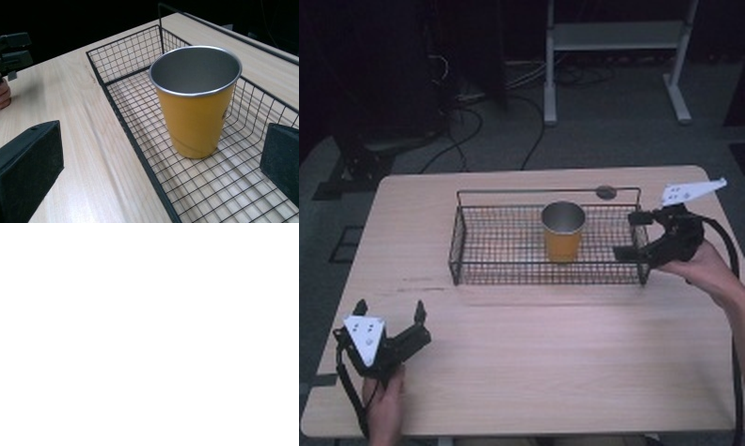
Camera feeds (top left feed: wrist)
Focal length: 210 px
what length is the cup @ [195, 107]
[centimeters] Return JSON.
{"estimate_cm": 11.3}
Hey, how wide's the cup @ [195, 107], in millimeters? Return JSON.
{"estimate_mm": 71}
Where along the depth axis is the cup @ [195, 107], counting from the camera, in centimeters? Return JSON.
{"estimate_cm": 17.8}
